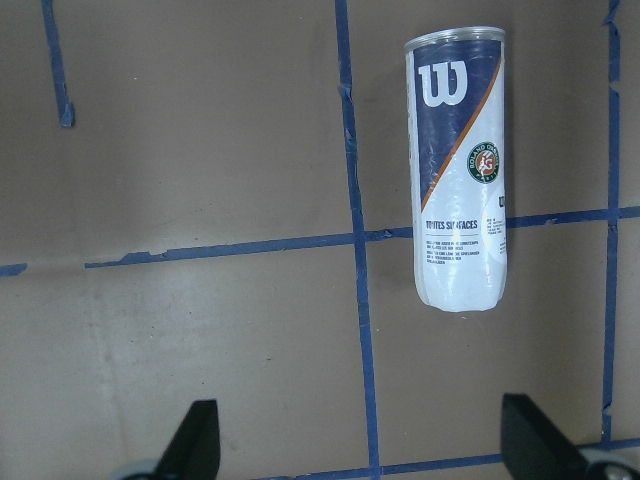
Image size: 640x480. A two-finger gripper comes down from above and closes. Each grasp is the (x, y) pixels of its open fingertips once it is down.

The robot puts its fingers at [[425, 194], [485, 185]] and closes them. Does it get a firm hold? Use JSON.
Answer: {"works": false, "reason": "too_narrow"}

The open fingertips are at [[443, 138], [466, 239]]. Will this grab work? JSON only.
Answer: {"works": false, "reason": "too_narrow"}

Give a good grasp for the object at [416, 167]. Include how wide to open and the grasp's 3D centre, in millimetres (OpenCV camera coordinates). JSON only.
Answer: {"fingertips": [[399, 179], [509, 171]], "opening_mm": 90, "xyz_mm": [105, -50, 376]}

